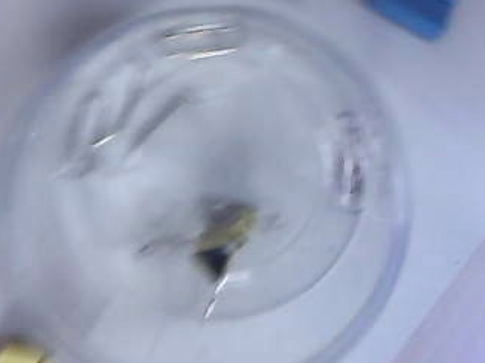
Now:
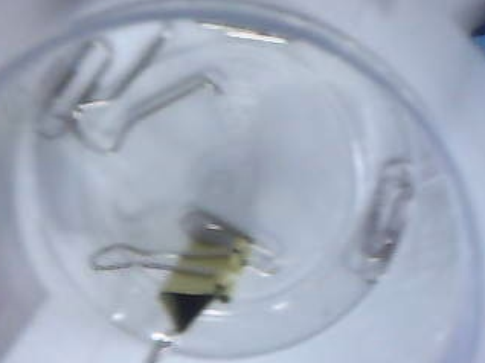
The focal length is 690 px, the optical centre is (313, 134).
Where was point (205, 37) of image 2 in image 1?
[173, 65]
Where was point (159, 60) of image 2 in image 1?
[145, 92]
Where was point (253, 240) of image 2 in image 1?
[255, 208]
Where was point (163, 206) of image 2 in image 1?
[179, 203]
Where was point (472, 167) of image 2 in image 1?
[401, 102]
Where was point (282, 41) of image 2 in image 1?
[232, 51]
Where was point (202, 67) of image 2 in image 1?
[178, 89]
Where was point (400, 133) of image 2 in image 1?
[339, 93]
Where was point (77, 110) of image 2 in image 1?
[93, 149]
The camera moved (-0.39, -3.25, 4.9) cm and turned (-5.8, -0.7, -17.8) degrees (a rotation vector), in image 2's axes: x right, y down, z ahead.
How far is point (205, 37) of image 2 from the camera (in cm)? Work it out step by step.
In image 1: (173, 65)
Lens distortion: small
Corrected for the turn = (173, 65) rotated by (5.8, 0.7, 17.8) degrees = (218, -44)
Parallax in y = -44 - 37 = -81 px
Pixels from centre = -44 - 134 = -178 px
Depth = (focal length × move down - pixels from centre × move ahead) / parallax = (690 × (-3.25) - (-178) × 4.9) / (-81) = (-2242.5 - (-872.2)) / (-81) = -1370.3 / (-81) = 16.9 cm
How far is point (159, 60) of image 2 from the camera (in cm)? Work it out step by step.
In image 1: (145, 92)
Lens distortion: small
Corrected for the turn = (145, 92) rotated by (5.8, 0.7, 17.8) degrees = (183, -26)
Parallax in y = -26 - 60 = -86 px
Pixels from centre = -26 - 134 = -160 px
Depth = (focal length × move down - pixels from centre × move ahead) / parallax = (690 × (-3.25) - (-160) × 4.9) / (-86) = (-2242.5 - (-784)) / (-86) = -1458.5 / (-86) = 17.0 cm
